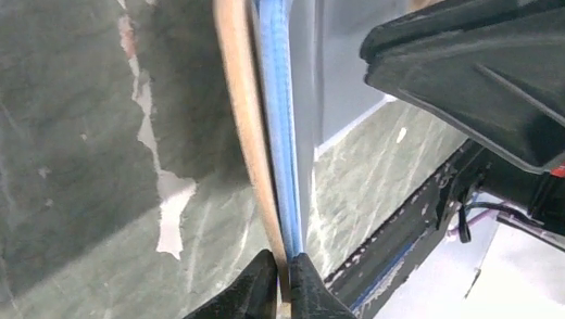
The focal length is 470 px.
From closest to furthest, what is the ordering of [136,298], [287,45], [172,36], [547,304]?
1. [287,45]
2. [172,36]
3. [136,298]
4. [547,304]

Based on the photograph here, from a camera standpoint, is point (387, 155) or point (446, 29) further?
point (387, 155)

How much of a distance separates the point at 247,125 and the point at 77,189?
5.8cm

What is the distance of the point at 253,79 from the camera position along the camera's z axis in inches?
3.76

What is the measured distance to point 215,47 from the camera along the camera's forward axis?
5.82 inches

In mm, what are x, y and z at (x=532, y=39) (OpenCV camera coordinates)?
(79, -38, 147)

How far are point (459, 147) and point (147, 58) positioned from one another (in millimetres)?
340

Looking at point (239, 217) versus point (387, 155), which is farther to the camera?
point (387, 155)

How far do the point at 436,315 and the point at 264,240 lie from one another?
2.024ft

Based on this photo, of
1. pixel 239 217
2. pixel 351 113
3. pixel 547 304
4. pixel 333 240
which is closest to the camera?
pixel 239 217

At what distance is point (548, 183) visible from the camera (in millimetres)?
431

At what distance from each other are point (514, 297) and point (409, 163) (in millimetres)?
891

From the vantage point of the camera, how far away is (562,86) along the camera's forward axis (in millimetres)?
166

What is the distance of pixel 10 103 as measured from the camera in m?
0.107

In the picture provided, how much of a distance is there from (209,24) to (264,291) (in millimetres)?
79

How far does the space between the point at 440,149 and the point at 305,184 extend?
0.268 meters

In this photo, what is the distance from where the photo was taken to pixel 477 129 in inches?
6.95

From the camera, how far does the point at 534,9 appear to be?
0.160 metres

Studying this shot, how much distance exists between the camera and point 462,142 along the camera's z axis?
1.350 ft

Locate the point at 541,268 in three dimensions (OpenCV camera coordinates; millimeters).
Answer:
(596, 249, 1027)

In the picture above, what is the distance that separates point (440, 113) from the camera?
0.175 m

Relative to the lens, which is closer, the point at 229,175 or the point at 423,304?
the point at 229,175

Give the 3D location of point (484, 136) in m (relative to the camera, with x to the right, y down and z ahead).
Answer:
(0.077, -0.009, 0.177)
